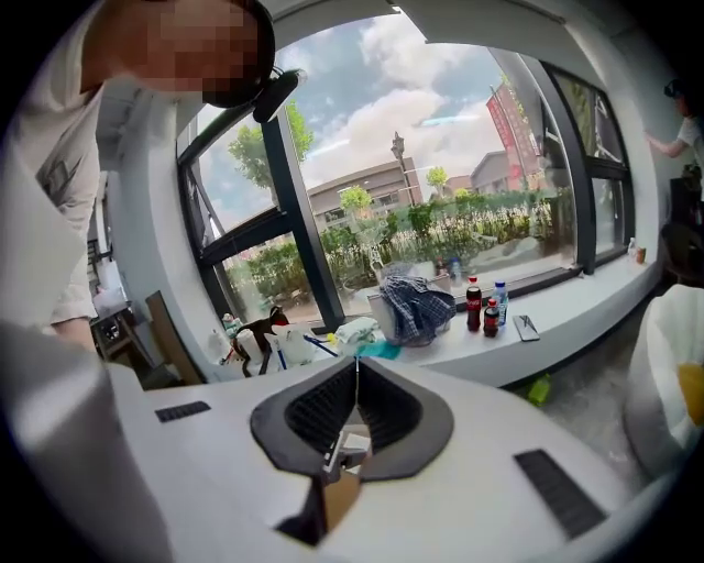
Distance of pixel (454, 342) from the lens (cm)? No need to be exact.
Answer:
The camera is 60 centimetres from pixel (454, 342).
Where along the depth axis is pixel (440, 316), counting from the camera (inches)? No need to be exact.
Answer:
The depth is 23 inches.
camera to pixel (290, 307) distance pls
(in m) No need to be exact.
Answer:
The camera is 1.11 metres from pixel (290, 307).
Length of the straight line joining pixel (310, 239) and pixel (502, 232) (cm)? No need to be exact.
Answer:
roughly 98 centimetres
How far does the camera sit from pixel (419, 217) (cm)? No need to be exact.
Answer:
Around 75 centimetres.
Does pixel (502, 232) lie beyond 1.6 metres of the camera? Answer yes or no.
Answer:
No
